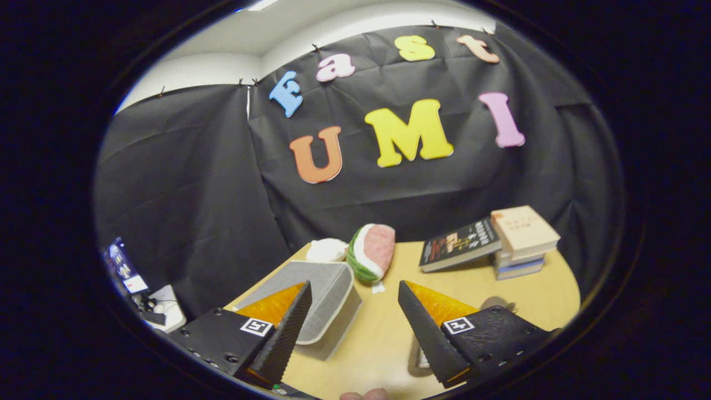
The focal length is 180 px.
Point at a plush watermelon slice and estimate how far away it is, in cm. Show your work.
Position in the image: (371, 248)
Edge pixels: (348, 246), (392, 258)
Size in the image = √((392 − 348)² + (258 − 246)²) = 46 px
True size ≈ 14.8 cm
Distance from the camera = focal length × true size ÷ size in the image = 180 × 14.8 ÷ 46 = 57.9 cm
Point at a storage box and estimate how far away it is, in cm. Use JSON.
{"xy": [334, 295], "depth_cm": 31.4}
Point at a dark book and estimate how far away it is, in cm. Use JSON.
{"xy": [470, 242], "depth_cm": 45.3}
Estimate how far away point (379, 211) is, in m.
0.88
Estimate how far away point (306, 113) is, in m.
0.89
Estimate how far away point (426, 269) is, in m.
0.50
